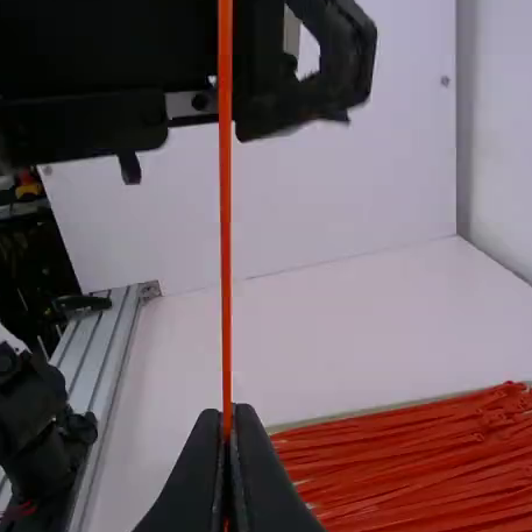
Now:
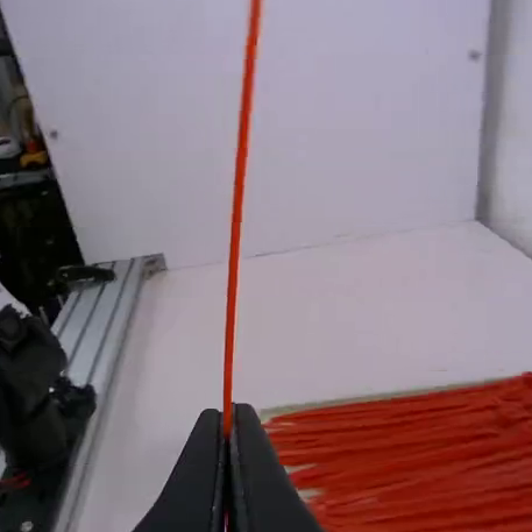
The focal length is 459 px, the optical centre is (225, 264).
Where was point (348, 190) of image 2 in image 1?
[333, 212]
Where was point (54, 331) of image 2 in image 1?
[53, 361]
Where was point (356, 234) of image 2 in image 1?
[344, 254]
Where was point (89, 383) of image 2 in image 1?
[89, 410]
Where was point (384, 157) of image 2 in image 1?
[366, 180]
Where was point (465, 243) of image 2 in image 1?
[447, 259]
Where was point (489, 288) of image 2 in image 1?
[471, 301]
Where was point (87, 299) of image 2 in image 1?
[85, 328]
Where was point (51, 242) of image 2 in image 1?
[47, 272]
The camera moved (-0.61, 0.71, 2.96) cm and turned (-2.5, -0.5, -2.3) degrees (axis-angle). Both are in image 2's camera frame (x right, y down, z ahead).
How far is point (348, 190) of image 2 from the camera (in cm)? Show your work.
In image 1: (333, 212)
Lens distortion: small
With the camera's turn undone = (333, 212) rotated by (2.5, 0.5, 2.3) degrees = (340, 196)
Parallax in x = 340 - 348 = -8 px, too small to triangulate
Depth by eye ~ 85.4 cm
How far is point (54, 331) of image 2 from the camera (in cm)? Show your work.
In image 1: (53, 361)
Lens distortion: small
With the camera's turn undone = (53, 361) rotated by (2.5, 0.5, 2.3) degrees = (56, 333)
Parallax in x = 56 - 54 = 2 px, too small to triangulate
Depth by eye ~ 71.0 cm
